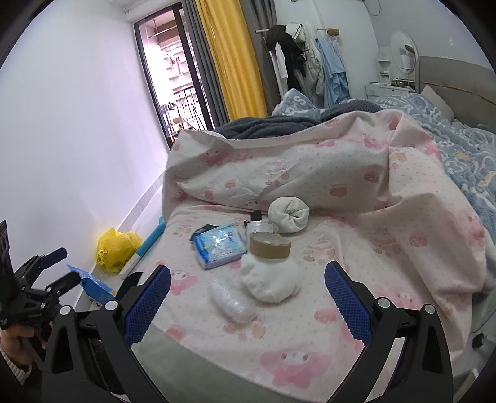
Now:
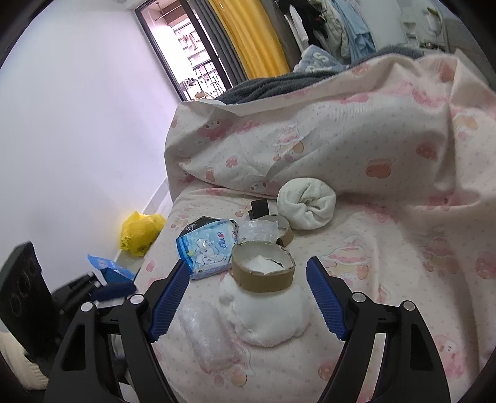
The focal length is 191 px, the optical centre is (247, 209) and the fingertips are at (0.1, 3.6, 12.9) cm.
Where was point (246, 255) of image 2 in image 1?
[261, 237]
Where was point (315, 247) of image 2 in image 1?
[296, 243]
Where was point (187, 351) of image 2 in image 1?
[211, 320]
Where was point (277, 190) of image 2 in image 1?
[268, 205]
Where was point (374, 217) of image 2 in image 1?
[336, 223]
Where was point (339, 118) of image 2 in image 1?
[314, 157]
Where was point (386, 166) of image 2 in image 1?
[344, 188]
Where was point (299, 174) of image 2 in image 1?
[284, 194]
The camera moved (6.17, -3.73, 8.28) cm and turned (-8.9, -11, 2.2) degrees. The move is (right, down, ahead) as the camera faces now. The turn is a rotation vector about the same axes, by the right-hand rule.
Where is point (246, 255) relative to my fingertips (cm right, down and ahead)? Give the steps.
Match in image 1: (261, 237)
Lens distortion: small
With the camera's turn undone = (261, 237) rotated by (8.9, 11, -2.2) degrees = (299, 206)
Shift in x = 299 - 246 = 53 px
Pixels from centre = 299 - 247 = 52 px
Depth = (focal length × move right - pixels from centre × move ahead) / shift = (191 × 6.17 - 52 × 8.28) / 53 = (1178.47 - 430.56) / 53 = 747.91 / 53 = 14.1 cm
Right of the camera = (x - centre x) × depth / focal length = (246 - 247) × 14.1 / 191 = -0.1 cm
Down from the camera = (y - centre y) × depth / focal length = (255 - 209) × 14.1 / 191 = 3.4 cm
From the fingertips = (right, down, depth) - fingertips = (-0.1, 3.4, 14.1) - (0.1, 3.6, 12.9) = (-0.2, -0.2, 1.2) cm
Would closing now pinch that exact spot? maybe
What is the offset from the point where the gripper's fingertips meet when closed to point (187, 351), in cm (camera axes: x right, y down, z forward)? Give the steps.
Match in image 1: (211, 320)
Lens distortion: too large to triangulate
Depth by eye ≈ 14.5 cm
Right of the camera ≈ -6.0 cm
Down from the camera ≈ 14.3 cm
From the fingertips = (right, down, depth) - fingertips = (-6.0, 14.3, 14.5) - (0.1, 3.6, 12.9) = (-6.1, 10.7, 1.6) cm
Would closing now pinch that exact spot? no
